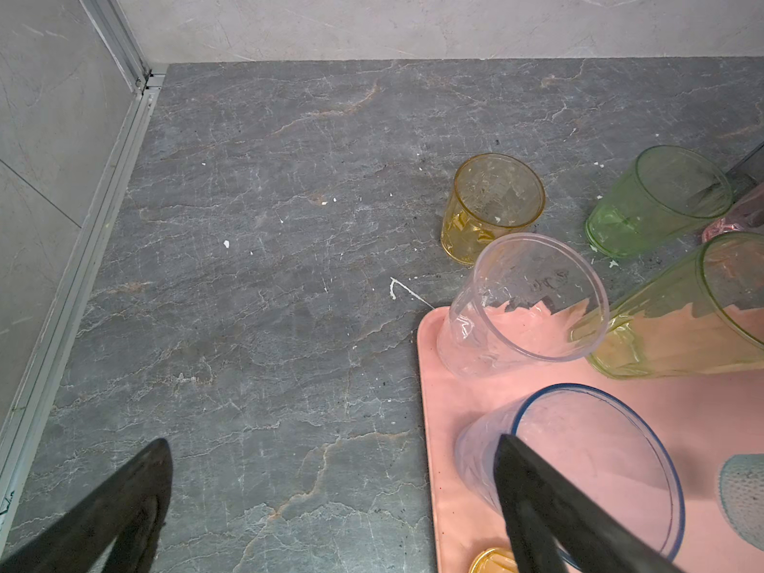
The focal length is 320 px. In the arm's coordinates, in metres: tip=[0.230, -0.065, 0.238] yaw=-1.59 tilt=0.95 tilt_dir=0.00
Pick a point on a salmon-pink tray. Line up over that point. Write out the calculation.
Salmon-pink tray: at (715, 417)
Going straight down, the gripper lands at: (337, 460)
Offset right in the picture ≈ 0.352 m
Offset up in the picture ≈ 0.031 m
Picture right, in the arm's axes = (cos(yaw), sin(yaw)) = (cos(-1.59), sin(-1.59)) = (-0.019, -1.000)
Picture up, in the arm's axes = (-sin(yaw), cos(yaw)) = (1.000, -0.019)
Move = offset right × picture right + offset up × picture up = 0.352 × (-0.019, -1.000) + 0.031 × (1.000, -0.019) = (0.024, -0.353) m
Goal = tip + move = (0.230, -0.065) + (0.024, -0.353) = (0.254, -0.418) m
Length of the move = √(0.024² + (-0.353)²) = 0.354 m
Lined up to begin with (within 0.02 m)? 0.354 ≥ 0.02, so no
